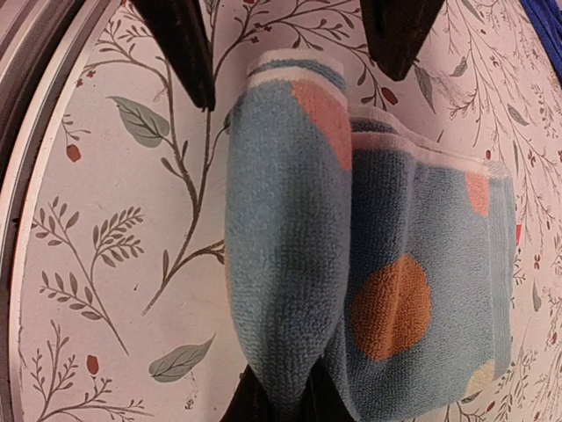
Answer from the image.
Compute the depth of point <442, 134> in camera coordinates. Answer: 154 mm or so.
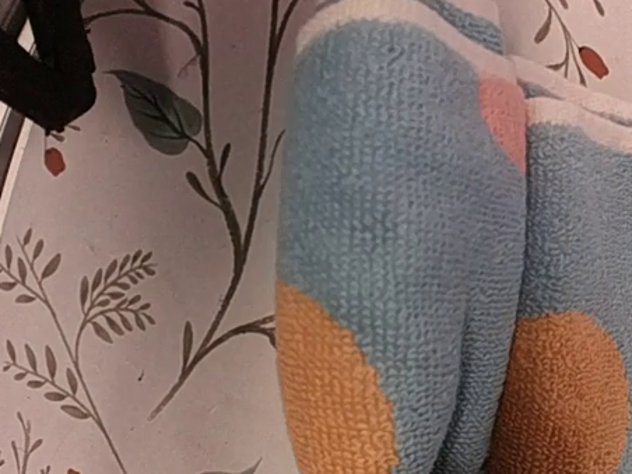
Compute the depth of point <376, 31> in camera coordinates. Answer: 70 mm or so.
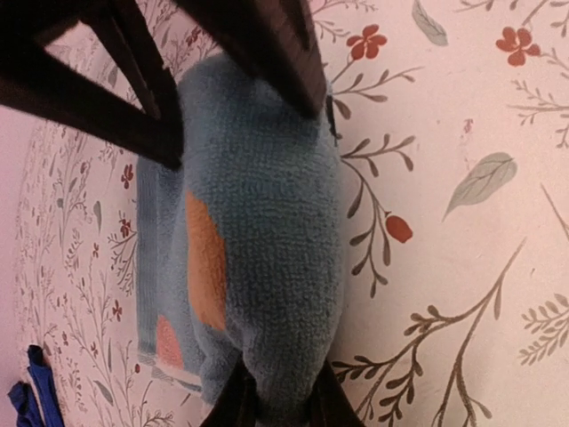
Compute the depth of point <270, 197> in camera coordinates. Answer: 72 mm or so.
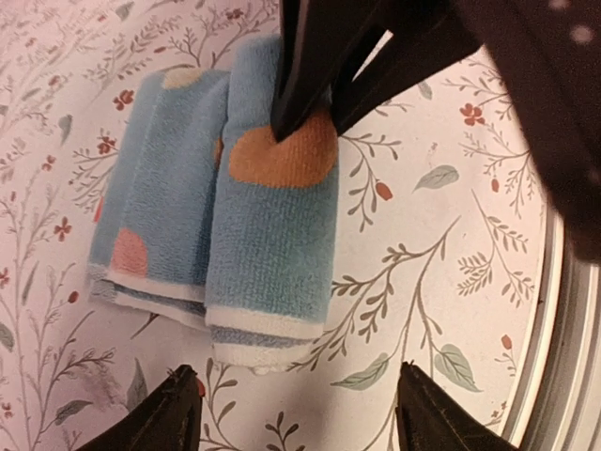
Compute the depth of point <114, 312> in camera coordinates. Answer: 141 mm or so.
